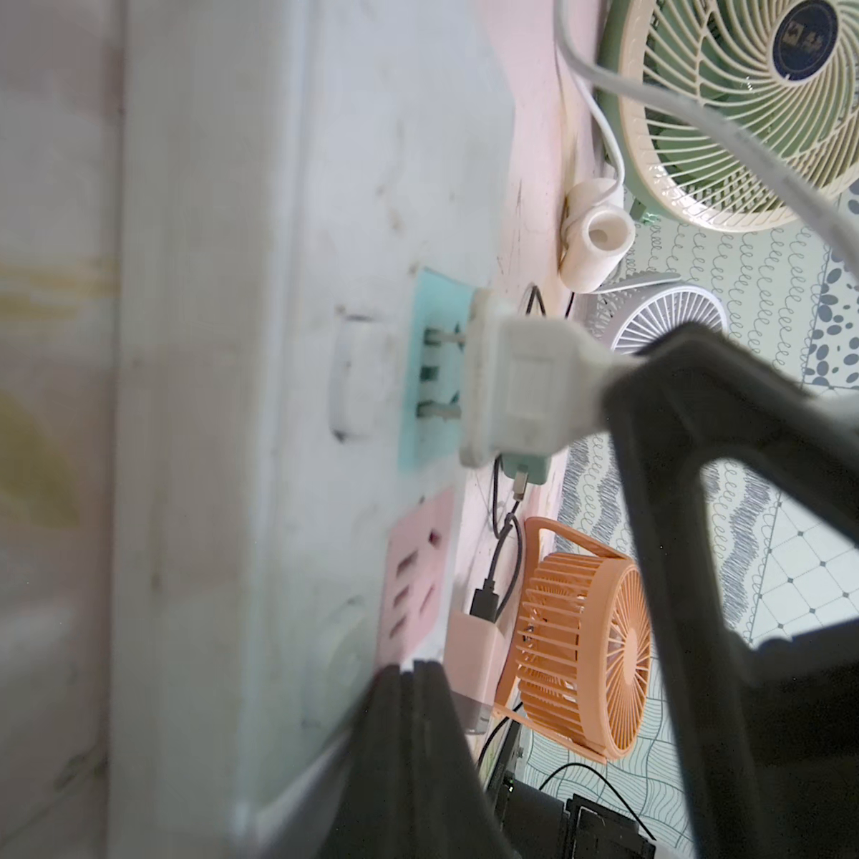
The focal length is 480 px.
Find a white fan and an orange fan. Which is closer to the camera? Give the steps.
White fan: at (651, 314), depth ≈ 46.5 cm
Orange fan: at (579, 639), depth ≈ 33.4 cm
Compare the depths: 33.4 < 46.5
Closer: orange fan
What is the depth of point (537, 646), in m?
0.360
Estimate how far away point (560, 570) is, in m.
0.381
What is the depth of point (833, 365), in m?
0.608
